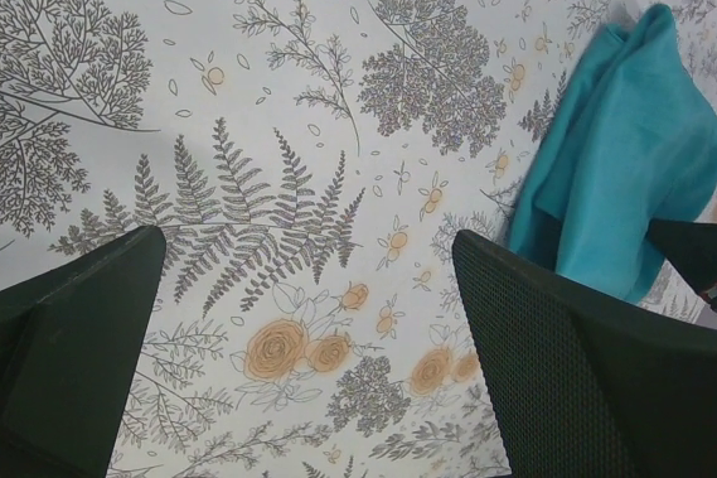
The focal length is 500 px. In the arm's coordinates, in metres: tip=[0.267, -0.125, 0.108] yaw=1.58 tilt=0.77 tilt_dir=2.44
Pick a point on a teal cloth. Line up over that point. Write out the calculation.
Teal cloth: pixel (630, 150)
Where the gripper would land: (197, 163)
Error right in the picture ≈ 0.322 m
Error up in the picture ≈ -0.030 m (measured parallel to the ground, though from here the point appears above the landing spot)
Picture right, in the arm's axes = (cos(yaw), sin(yaw)) = (cos(1.58), sin(1.58)) = (-0.009, 1.000)
Picture up, in the arm's axes = (-sin(yaw), cos(yaw)) = (-1.000, -0.009)
Move = error right × picture right + error up × picture up = 0.322 × (-0.009, 1.000) + (-0.030) × (-1.000, -0.009) = (0.027, 0.322) m
Target = tip + move = (0.267, -0.125) + (0.027, 0.322) = (0.294, 0.197) m
Distance to move = √(0.027² + 0.322²) = 0.323 m
Already lined up (within 0.02 m)? 0.323 ≥ 0.02, so no
